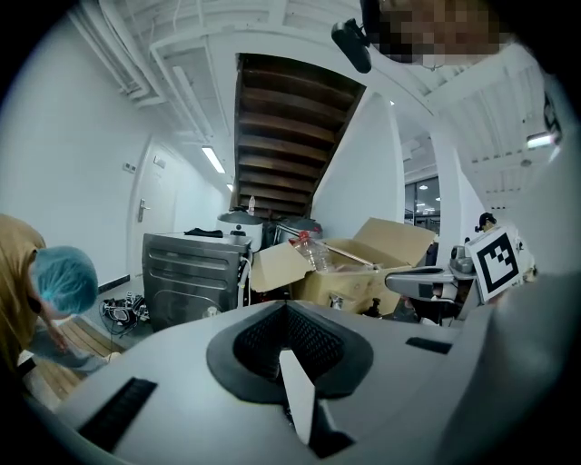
- quick check: point x=219, y=196 or point x=329, y=173 closer to cam?
a) point x=329, y=173 b) point x=219, y=196
- a
- What's the z-distance of point x=243, y=216 from the camera?
a) 2.97m b) 6.24m c) 1.41m
- c
- Now determine: point x=251, y=163 or point x=324, y=186, which is farther from the camera?
a) point x=251, y=163 b) point x=324, y=186
- b
- What is the depth value of point x=288, y=176?
a) 1.00m b) 2.07m c) 0.23m d) 0.48m
- b
- Give me the range from the camera to point x=379, y=171.
a) 1.68m b) 1.04m c) 0.40m d) 0.64m
- b
- Tell me the distance between point x=324, y=186 and point x=251, y=163.
a) 4.15m b) 2.27m c) 1.24m d) 7.62m
- c
- Calculate the distance from point x=379, y=171 to point x=329, y=173.
a) 1.13m b) 0.62m c) 0.34m
- a
